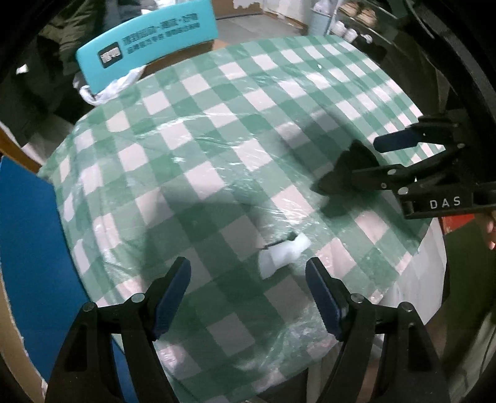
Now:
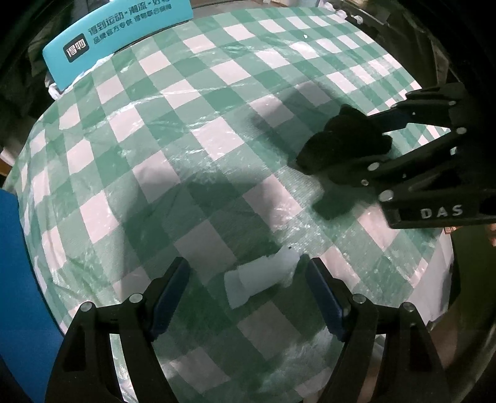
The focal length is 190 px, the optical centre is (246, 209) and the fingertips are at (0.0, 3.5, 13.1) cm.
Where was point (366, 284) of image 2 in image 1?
[360, 267]
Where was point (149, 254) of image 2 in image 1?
[198, 238]
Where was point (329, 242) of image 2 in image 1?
[332, 235]
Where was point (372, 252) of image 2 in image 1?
[365, 244]
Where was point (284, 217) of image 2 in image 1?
[300, 215]
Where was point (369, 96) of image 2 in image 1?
[370, 121]
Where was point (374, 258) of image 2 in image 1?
[367, 248]
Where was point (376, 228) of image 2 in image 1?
[369, 227]
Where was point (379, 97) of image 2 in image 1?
[379, 122]
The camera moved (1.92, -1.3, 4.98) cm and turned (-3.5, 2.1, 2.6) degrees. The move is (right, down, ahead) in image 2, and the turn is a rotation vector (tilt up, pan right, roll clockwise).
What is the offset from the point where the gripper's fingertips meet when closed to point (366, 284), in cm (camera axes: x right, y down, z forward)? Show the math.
Match in image 1: (360, 267)
Lens distortion: too large to triangulate
Estimated depth ≈ 11.2 cm
Right of the camera ≈ 8.8 cm
Down from the camera ≈ 5.6 cm
From the fingertips = (right, down, depth) − fingertips = (8.8, 5.6, 11.2) − (0.0, 3.5, 13.1) = (8.8, 2.1, -1.9) cm
Would closing now pinch that exact spot? no
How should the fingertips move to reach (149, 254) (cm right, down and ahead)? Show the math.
Match in image 1: (198, 238)
Lens distortion: too large to triangulate
Estimated depth ≈ 11.5 cm
Right of the camera ≈ -6.7 cm
Down from the camera ≈ 3.1 cm
From the fingertips = (right, down, depth) − fingertips = (-6.7, 3.1, 11.5) − (0.0, 3.5, 13.1) = (-6.7, -0.4, -1.6) cm
Would closing now pinch that exact spot? no
